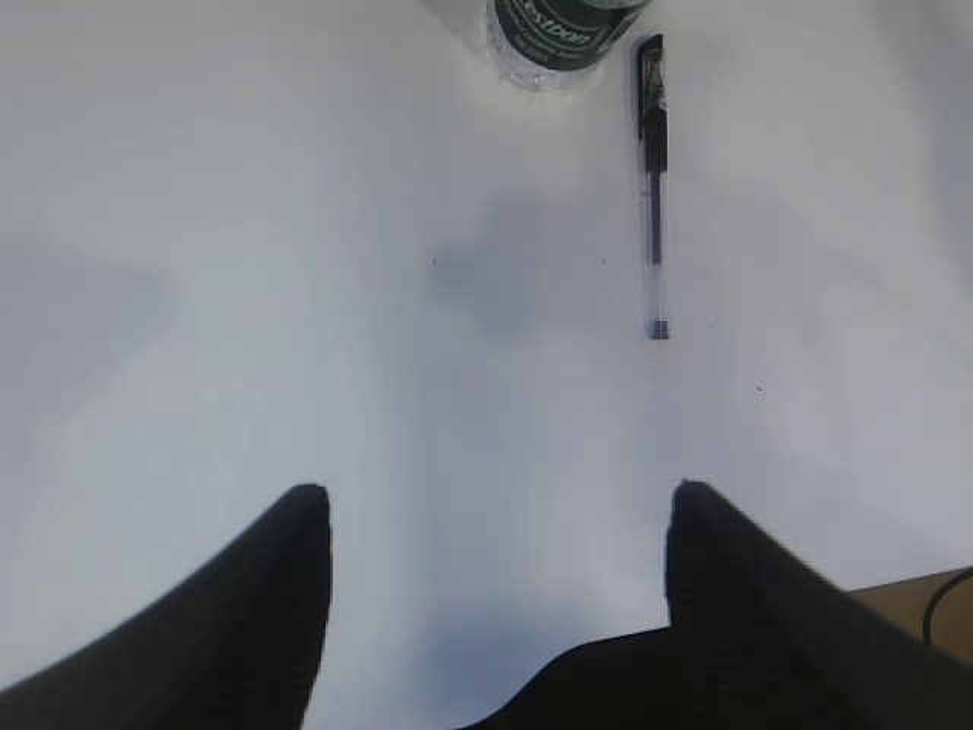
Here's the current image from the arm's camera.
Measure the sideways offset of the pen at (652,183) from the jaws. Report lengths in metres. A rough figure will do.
Something like 0.08 m to the right.

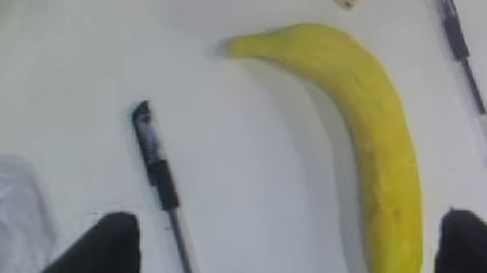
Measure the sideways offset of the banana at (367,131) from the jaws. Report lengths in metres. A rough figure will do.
Something like 0.05 m to the right.

